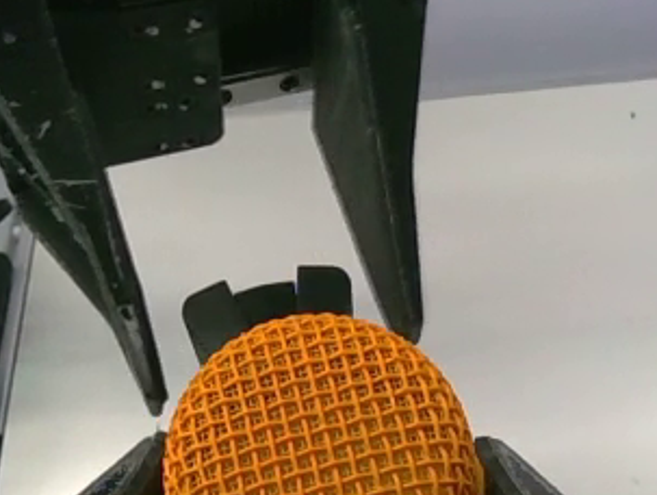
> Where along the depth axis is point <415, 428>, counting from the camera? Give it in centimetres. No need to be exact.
Roughly 10 cm.
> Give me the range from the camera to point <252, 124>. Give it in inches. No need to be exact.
Roughly 28 in.
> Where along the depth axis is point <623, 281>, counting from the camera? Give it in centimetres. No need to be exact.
Roughly 58 cm.
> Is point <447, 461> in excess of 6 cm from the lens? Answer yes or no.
Yes.
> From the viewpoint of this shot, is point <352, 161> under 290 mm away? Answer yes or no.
Yes.
